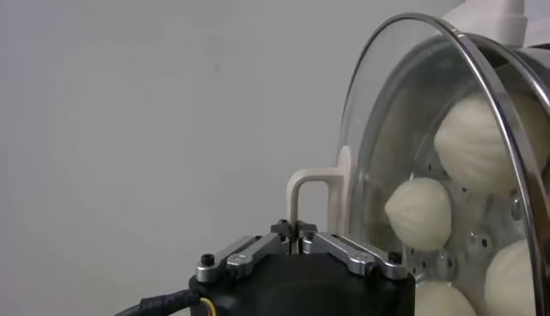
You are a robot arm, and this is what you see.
Operator: How much jaw opening does the baozi require?
[A] 0.114m
[B] 0.060m
Robot: B
Operator: For this image, determine the depth of the baozi.
[A] 0.899m
[B] 1.625m
[C] 0.276m
[D] 0.498m
Robot: C
